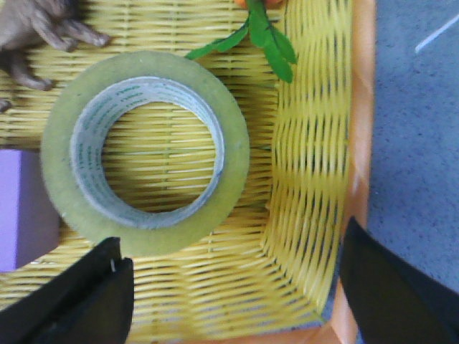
Q: Find the yellow basket at [257, 276] in the image. Is the purple block at [29, 218] to the right or left of it?
A: left
Q: The tape at [130, 80]: which way does the yellow basket at [257, 276] have to move to get there, right or left?
A: left
Q: If the robot picked up the tape at [130, 80], which way would it have to carry it in the image to reach the purple block at [29, 218], down or up?
A: down
Q: Which is it in the photo: is the tape at [130, 80] up or down from the yellow basket at [257, 276]?
A: up
